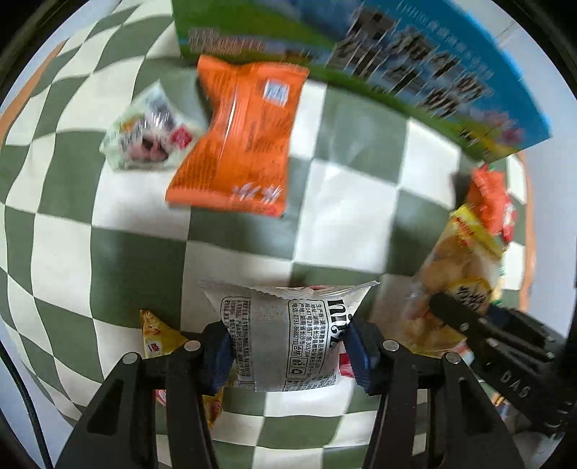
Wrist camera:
How far away from the viewer does the surface at 438,373 sit, in meters?

Roughly 0.058 metres

Q: distance between the surface at 313,266 and the surface at 430,126, in meters?

Roughly 0.177 metres

Distance, the surface at 136,202 to the surface at 207,218, in meters?

Roughly 0.056 metres

Between the surface at 254,187 and the surface at 385,217, which is at greater depth?

The surface at 385,217

What depth would a depth sensor at the camera report for the surface at 207,218, in meters?

Roughly 0.141 metres

